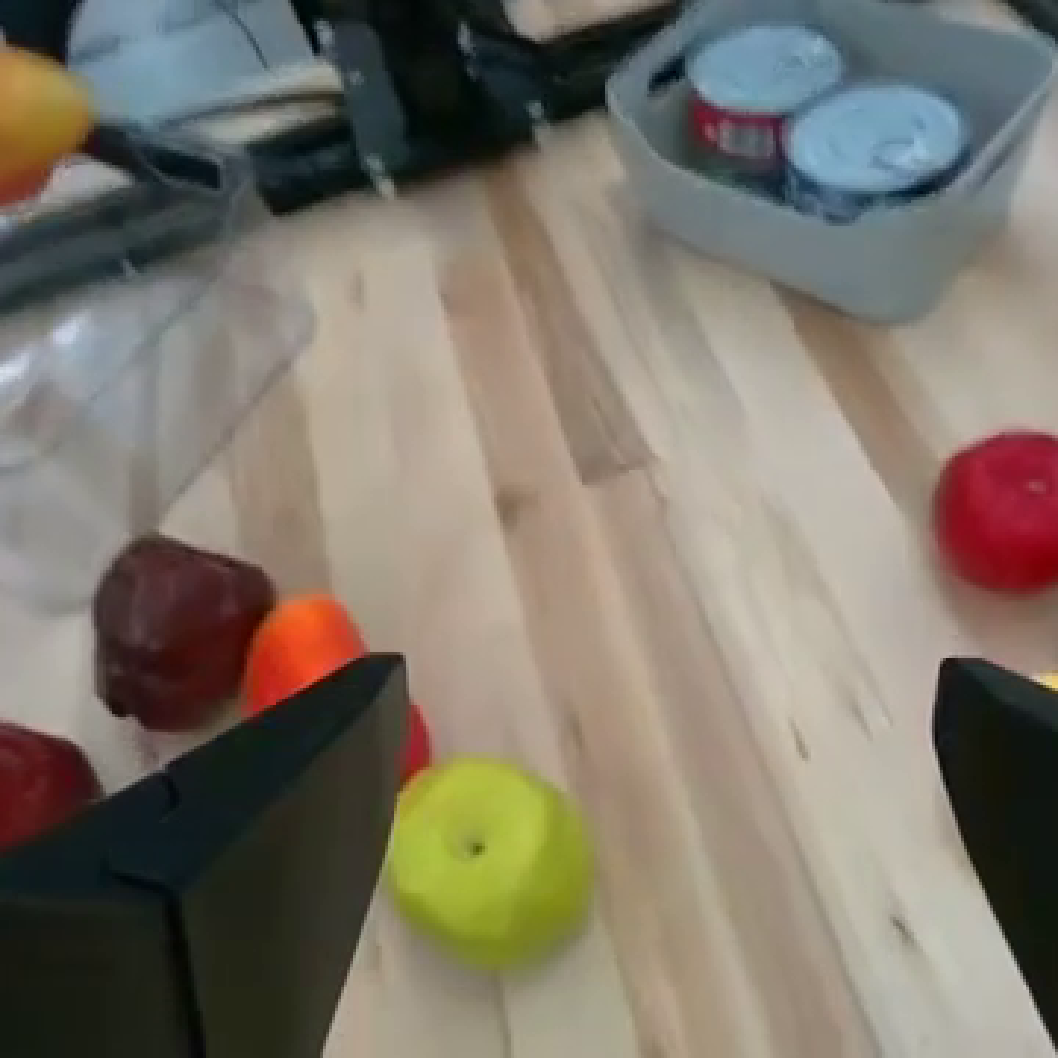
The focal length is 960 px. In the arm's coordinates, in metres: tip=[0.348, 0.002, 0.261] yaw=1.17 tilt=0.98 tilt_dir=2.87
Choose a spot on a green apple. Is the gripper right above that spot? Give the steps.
Green apple: at (495, 853)
Spot straight below the gripper: (764, 1031)
Offset right in the picture ≈ -0.081 m
Offset up in the picture ≈ 0.046 m
Picture right, in the arm's axes = (cos(yaw), sin(yaw)) = (cos(1.17), sin(1.17)) = (0.390, 0.921)
Picture up, in the arm's axes = (-sin(yaw), cos(yaw)) = (-0.921, 0.390)
Move = offset right · picture right + offset up · picture up = -0.081 · (0.390, 0.921) + 0.046 · (-0.921, 0.390) = (-0.074, -0.057) m
Target = tip + move = (0.348, 0.002) + (-0.074, -0.057) = (0.274, -0.055) m
Length of the move = √((-0.074)² + (-0.057)²) = 0.093 m
Lined up (within 0.02 m)? 0.093 ≥ 0.02, so no
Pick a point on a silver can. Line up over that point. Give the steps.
Silver can: at (880, 142)
Spot straight below the gripper: (764, 1031)
Offset right in the picture ≈ 0.094 m
Offset up in the picture ≈ 0.362 m
Picture right, in the arm's axes = (cos(yaw), sin(yaw)) = (cos(1.17), sin(1.17)) = (0.390, 0.921)
Picture up, in the arm's axes = (-sin(yaw), cos(yaw)) = (-0.921, 0.390)
Move = offset right · picture right + offset up · picture up = 0.094 · (0.390, 0.921) + 0.362 · (-0.921, 0.390) = (-0.297, 0.228) m
Target = tip + move = (0.348, 0.002) + (-0.297, 0.228) = (0.051, 0.230) m
Length of the move = √((-0.297)² + 0.228²) = 0.374 m
Lined up already (within 0.02 m)? 0.374 ≥ 0.02, so no
